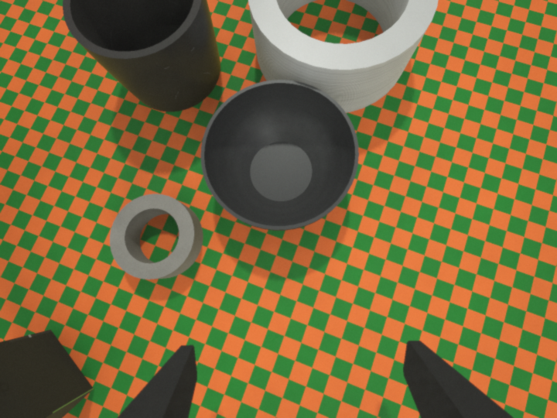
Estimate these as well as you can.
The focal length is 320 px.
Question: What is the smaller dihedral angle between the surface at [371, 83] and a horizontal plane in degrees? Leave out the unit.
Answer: 90

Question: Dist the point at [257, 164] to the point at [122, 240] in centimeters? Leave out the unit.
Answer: 9

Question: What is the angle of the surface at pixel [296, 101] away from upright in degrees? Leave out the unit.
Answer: 21

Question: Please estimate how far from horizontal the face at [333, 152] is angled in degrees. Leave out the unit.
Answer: 52

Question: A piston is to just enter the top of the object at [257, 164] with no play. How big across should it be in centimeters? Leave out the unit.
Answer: 8

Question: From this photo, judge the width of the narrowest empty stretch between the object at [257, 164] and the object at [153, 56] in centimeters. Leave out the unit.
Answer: 3

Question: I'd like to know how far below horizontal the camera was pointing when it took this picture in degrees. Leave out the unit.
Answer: 79

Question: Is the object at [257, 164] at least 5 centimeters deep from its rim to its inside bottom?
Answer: nope

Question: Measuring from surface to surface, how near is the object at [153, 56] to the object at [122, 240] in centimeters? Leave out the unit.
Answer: 6

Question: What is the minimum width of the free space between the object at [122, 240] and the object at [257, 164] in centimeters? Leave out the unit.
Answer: 2

